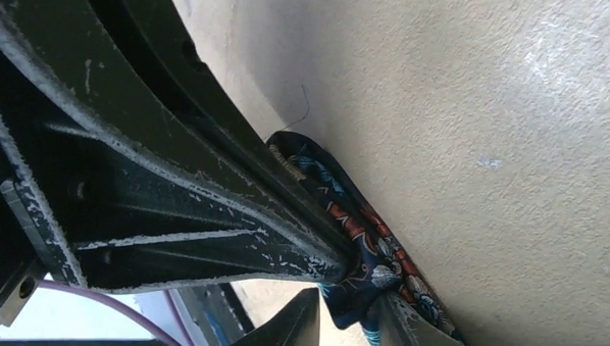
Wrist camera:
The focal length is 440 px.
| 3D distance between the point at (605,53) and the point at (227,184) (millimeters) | 88 |
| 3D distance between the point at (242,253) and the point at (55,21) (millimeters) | 80 |
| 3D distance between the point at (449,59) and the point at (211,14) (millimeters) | 143 |
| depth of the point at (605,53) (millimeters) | 74 |
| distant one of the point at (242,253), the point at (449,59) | point at (242,253) |
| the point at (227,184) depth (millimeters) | 117 |
